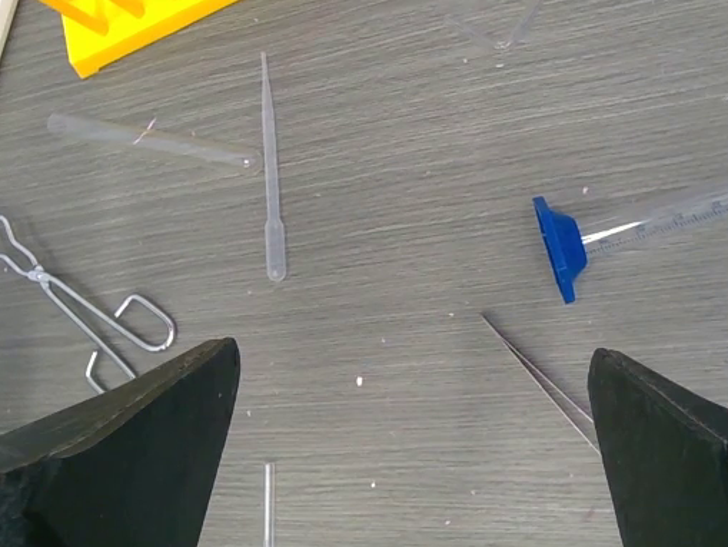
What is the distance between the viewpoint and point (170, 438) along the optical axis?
0.379 feet

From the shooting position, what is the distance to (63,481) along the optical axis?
0.08m

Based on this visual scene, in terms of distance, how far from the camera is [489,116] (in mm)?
362

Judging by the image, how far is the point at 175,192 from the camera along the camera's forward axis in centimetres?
44.5

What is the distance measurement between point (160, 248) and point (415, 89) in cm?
20.7

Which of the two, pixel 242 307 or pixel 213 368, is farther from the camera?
pixel 242 307

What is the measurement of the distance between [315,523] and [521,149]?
0.845 feet

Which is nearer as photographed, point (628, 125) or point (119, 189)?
point (628, 125)

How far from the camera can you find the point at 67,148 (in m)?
0.49

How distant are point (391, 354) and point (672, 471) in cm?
27.9

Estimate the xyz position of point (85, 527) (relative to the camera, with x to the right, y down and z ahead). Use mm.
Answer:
(-38, 35, 87)

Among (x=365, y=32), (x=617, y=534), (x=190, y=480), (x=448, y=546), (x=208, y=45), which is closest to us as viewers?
(x=190, y=480)

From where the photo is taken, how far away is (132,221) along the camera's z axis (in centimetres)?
45.8

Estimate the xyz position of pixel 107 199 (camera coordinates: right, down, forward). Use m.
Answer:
(-0.184, -0.053, 0.468)

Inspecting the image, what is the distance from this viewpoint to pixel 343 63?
1.323ft

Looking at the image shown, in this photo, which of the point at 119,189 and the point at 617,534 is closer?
the point at 617,534

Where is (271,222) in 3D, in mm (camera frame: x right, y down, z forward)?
(-59, -32, 408)

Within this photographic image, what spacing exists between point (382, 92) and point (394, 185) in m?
0.06

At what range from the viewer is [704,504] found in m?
0.09

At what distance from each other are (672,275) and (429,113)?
0.17 metres

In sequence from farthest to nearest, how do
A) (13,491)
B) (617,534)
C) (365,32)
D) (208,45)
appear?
1. (208,45)
2. (365,32)
3. (617,534)
4. (13,491)

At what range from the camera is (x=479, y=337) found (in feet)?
1.16

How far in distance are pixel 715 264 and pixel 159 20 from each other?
1.286ft
